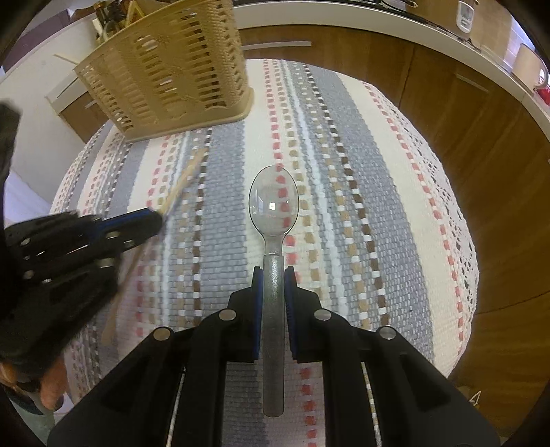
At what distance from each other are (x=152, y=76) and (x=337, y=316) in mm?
240

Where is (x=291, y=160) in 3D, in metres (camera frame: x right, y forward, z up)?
(0.015, 0.175, 0.054)

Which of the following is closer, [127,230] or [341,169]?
[127,230]

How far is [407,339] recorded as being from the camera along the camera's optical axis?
0.107 meters

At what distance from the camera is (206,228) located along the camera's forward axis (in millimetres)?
159

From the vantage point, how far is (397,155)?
16.6 centimetres

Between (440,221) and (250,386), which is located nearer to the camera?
(250,386)

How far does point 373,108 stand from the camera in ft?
0.638

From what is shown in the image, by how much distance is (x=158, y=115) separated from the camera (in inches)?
7.50

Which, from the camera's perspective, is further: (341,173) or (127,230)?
(341,173)

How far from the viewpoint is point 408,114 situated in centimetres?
42.1

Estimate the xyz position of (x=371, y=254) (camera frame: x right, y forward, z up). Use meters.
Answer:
(0.067, 0.135, -0.021)

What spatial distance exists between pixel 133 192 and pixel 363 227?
221mm

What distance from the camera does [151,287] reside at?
0.470 ft

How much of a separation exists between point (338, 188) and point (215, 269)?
111mm

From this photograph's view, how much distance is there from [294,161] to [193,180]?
9.2 centimetres

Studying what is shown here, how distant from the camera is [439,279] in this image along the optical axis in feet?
0.391

